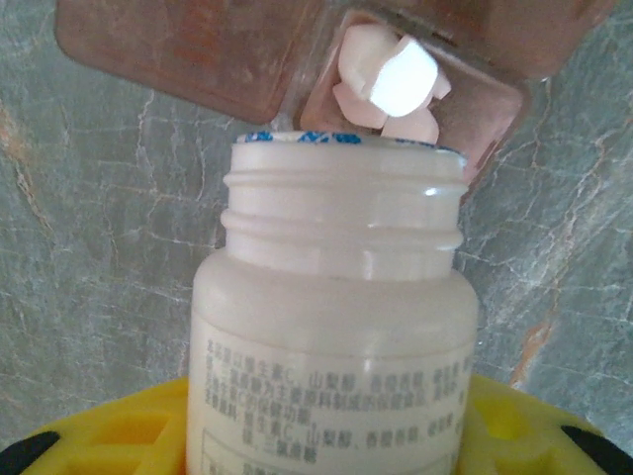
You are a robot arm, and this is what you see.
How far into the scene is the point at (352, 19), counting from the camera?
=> The point at (352, 19) sits 7.2 cm from the camera.
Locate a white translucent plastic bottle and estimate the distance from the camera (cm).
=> (331, 297), 5.0 cm
